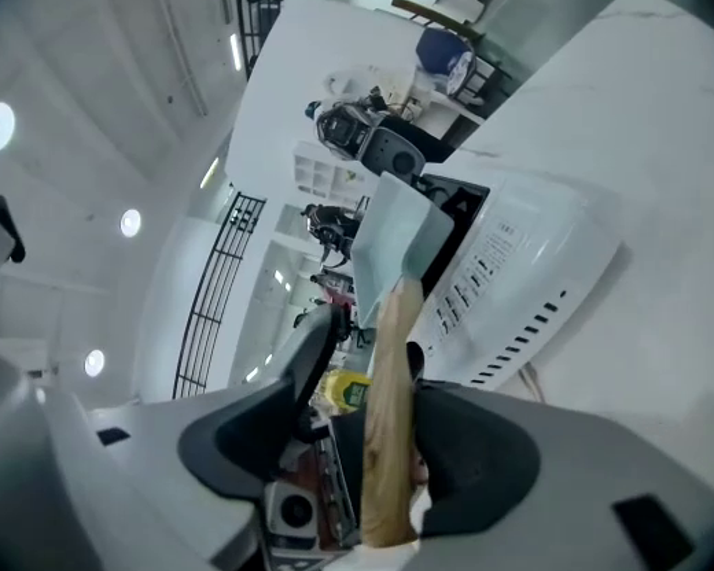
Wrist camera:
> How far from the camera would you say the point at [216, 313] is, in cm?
388 cm
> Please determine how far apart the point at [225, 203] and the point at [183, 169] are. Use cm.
136 cm
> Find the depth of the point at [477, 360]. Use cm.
14 cm
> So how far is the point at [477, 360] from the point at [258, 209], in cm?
506 cm
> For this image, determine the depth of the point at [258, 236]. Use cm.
416 cm
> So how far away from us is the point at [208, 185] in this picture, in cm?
394 cm
